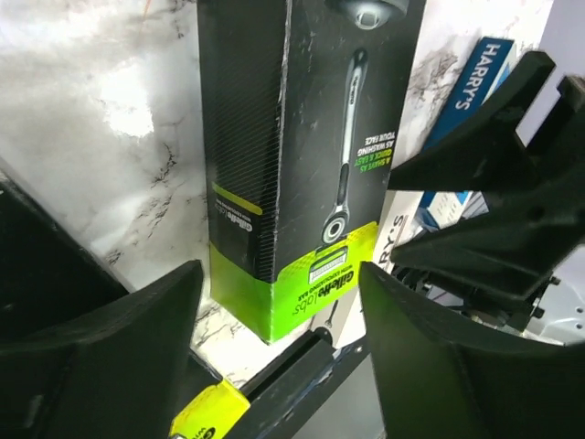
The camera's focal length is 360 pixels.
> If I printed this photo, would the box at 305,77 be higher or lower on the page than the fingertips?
In the photo, the box at 305,77 appears higher than the fingertips.
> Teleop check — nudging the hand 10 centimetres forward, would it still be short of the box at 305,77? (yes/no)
No.
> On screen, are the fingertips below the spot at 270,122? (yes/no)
Yes.
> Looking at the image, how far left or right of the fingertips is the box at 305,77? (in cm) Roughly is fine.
1 centimetre right, approximately.
